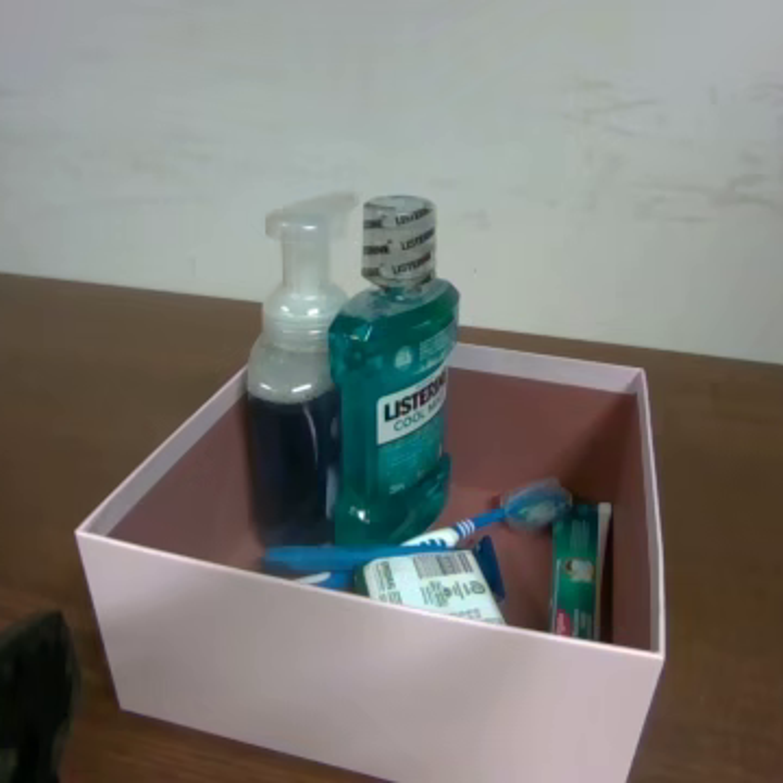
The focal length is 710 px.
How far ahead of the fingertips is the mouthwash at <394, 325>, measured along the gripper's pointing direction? 21.6 centimeters
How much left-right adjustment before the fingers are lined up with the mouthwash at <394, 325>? left by 1.1 centimeters
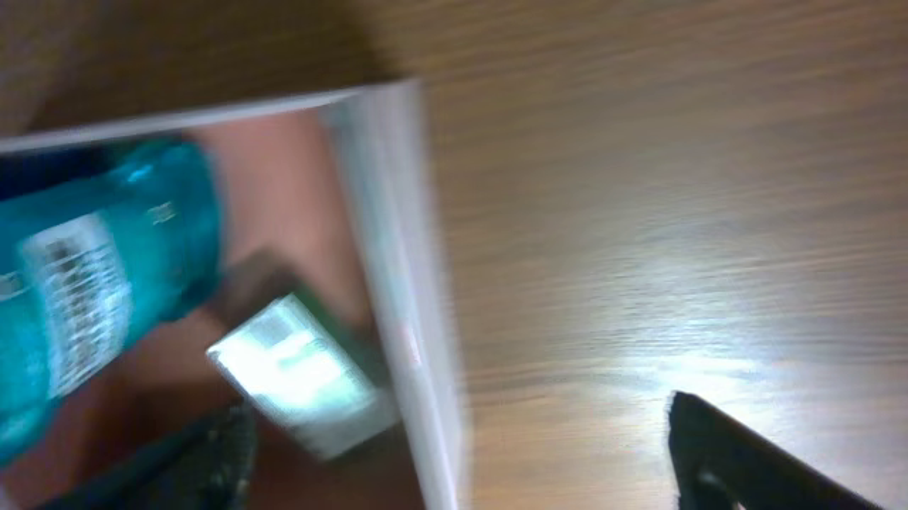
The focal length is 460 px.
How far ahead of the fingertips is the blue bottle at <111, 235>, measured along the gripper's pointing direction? 7.0 centimeters
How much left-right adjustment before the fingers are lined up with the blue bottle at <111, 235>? left by 11.5 centimeters
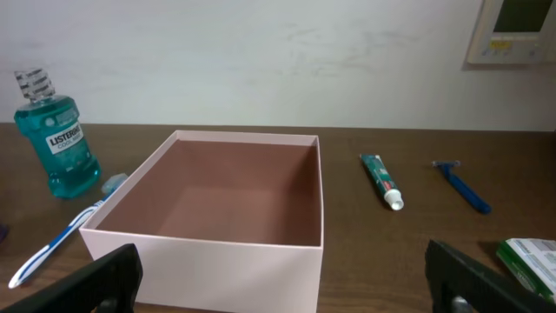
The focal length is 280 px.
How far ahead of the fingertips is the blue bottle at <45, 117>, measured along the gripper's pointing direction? 27.1 centimeters
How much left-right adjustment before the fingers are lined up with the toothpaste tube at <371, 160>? right by 15.7 centimeters
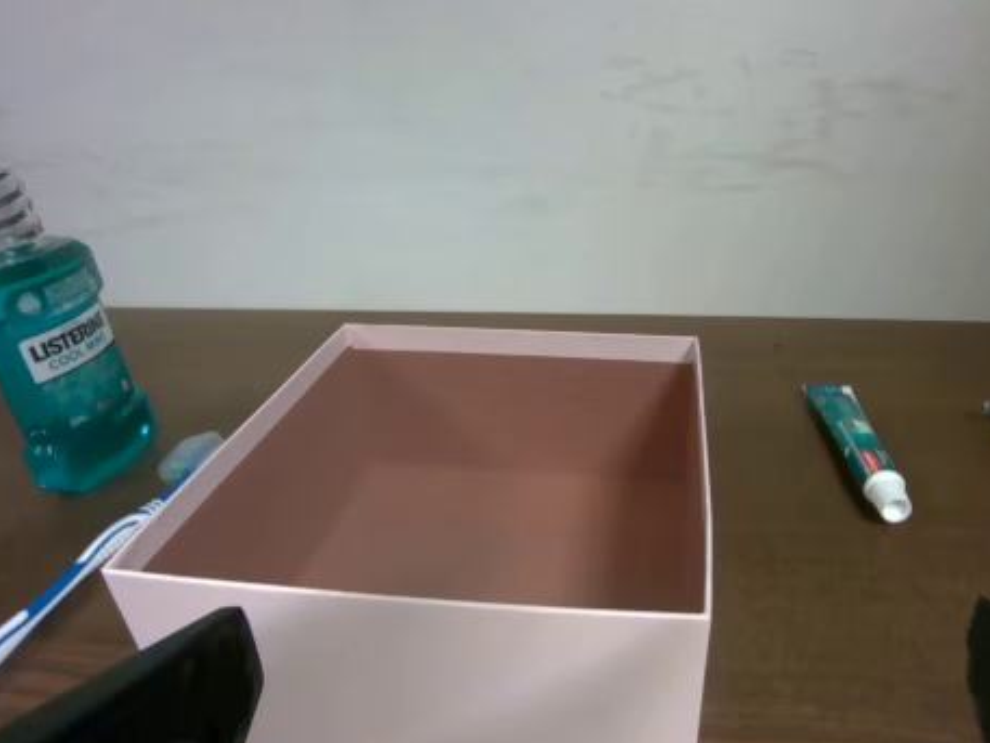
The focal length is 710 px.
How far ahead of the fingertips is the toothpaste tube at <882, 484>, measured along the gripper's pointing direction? 25.2 centimeters
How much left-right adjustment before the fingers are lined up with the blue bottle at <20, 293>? left by 29.7 centimeters
